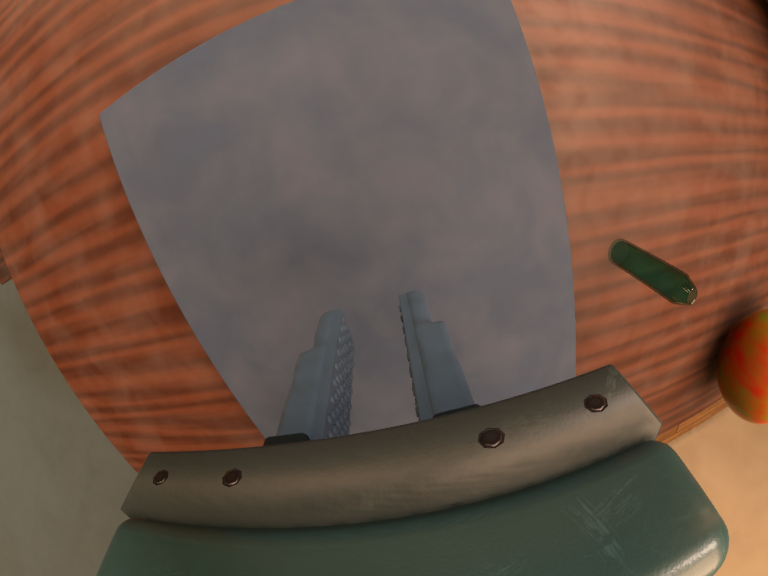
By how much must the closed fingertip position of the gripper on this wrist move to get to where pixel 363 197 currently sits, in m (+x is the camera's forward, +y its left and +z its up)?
(0.034, 0.008, 0.064)

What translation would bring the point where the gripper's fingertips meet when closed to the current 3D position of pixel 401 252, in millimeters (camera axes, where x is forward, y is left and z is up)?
(48, -14, 35)

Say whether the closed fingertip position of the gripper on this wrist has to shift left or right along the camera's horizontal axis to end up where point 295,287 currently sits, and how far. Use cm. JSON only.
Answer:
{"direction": "left", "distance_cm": 5.0}

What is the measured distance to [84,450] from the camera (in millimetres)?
1171

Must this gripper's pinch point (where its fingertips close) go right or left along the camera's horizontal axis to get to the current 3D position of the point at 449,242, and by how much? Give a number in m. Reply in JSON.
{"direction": "right", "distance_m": 0.042}

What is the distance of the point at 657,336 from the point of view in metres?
0.272

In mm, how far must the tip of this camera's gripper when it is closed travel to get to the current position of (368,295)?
59

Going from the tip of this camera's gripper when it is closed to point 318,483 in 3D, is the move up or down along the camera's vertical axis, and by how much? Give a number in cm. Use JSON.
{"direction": "down", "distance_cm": 2.0}

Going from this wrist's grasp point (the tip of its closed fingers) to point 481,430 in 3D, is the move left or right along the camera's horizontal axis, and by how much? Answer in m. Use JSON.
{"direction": "right", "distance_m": 0.021}

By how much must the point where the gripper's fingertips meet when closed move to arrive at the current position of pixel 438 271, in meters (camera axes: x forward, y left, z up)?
(0.054, -0.036, 0.024)

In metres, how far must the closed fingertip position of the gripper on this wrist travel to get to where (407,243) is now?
0.063

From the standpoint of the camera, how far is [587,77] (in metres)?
0.181

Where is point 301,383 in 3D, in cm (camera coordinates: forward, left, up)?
(10.5, 2.6, -3.0)

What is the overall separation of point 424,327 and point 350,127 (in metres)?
0.116

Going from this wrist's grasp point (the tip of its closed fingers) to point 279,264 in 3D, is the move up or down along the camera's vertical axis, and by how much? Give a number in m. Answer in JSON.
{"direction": "up", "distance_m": 0.028}

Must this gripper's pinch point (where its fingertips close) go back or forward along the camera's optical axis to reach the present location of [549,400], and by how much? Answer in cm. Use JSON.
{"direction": "back", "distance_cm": 9.4}

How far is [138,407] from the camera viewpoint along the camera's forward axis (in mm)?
284

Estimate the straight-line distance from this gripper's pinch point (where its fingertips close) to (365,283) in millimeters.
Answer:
58

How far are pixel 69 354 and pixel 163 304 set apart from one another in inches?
6.58

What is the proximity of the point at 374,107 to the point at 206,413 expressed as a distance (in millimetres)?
292
